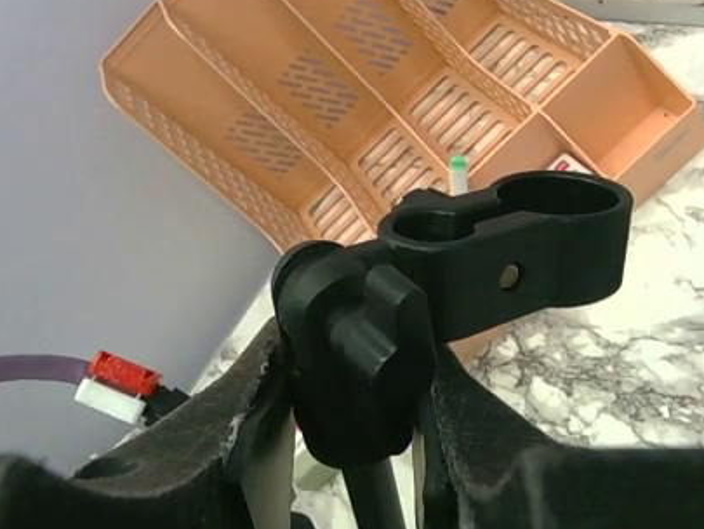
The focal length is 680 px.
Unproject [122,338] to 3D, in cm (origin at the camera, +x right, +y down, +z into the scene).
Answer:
(-25.4, 8.2, 77.5)

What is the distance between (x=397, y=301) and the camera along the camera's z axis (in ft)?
0.390

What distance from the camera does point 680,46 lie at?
22.11 inches

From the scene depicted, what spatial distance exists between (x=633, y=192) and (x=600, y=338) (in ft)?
0.373

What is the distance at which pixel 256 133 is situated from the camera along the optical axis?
0.721m

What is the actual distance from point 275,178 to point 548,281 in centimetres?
63.2

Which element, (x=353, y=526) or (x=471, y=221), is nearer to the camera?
(x=471, y=221)

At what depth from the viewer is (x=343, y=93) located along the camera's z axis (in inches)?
28.76

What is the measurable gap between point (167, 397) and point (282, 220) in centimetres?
53.4

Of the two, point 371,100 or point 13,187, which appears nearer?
point 13,187

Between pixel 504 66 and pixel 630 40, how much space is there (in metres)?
0.218

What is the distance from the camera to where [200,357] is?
2.736 ft

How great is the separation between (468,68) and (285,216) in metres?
0.247

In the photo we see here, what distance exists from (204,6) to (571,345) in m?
0.440

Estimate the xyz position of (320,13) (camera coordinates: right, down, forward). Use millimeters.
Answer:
(-31, -249, 670)

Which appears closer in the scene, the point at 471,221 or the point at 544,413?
the point at 471,221

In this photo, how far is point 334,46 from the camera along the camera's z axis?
2.283 ft

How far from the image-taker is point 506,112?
651mm

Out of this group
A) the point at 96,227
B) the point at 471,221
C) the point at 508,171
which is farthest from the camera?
the point at 96,227

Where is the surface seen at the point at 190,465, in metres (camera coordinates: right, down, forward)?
(-0.017, 0.022, 0.076)

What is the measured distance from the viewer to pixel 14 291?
0.699 meters

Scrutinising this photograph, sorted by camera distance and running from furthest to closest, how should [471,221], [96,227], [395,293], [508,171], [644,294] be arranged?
[96,227], [508,171], [644,294], [471,221], [395,293]

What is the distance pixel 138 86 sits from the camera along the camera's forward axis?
2.126 feet
